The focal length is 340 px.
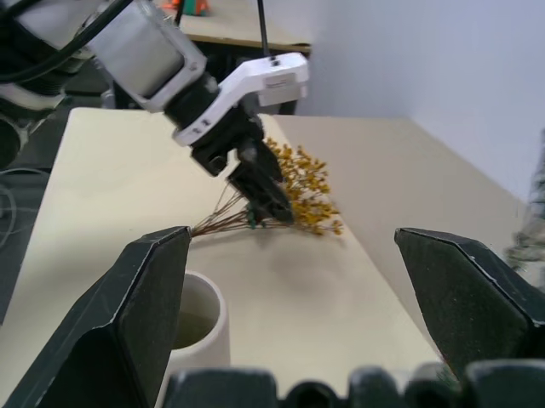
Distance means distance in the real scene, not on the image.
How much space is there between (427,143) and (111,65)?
74.5cm

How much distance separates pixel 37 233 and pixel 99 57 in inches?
9.88

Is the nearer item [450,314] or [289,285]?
[450,314]

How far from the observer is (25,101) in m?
0.254

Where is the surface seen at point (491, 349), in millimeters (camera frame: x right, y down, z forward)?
(43, 28, 65)

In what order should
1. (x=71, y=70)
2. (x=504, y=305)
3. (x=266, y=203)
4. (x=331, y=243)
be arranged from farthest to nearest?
(x=331, y=243), (x=266, y=203), (x=71, y=70), (x=504, y=305)

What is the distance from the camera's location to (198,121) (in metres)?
0.264

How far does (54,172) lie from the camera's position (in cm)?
47.5

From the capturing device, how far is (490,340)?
2.56 inches

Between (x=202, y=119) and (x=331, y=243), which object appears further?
(x=331, y=243)

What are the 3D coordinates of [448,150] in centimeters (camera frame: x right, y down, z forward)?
(41.5, -12.2, 77.5)

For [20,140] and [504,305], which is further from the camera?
[20,140]

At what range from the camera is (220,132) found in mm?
283

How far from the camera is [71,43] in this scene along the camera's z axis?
0.218 m

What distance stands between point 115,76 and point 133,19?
39 millimetres

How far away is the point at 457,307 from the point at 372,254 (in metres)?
0.401

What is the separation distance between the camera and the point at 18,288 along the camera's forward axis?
0.322 meters

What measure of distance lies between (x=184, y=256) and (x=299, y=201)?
366 millimetres

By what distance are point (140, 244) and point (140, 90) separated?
200 mm

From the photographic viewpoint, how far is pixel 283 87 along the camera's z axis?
0.854 feet

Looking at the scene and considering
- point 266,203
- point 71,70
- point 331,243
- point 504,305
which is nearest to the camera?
point 504,305

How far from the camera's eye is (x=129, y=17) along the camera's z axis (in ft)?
0.728

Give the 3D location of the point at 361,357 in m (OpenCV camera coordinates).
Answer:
(0.094, 0.156, 0.338)
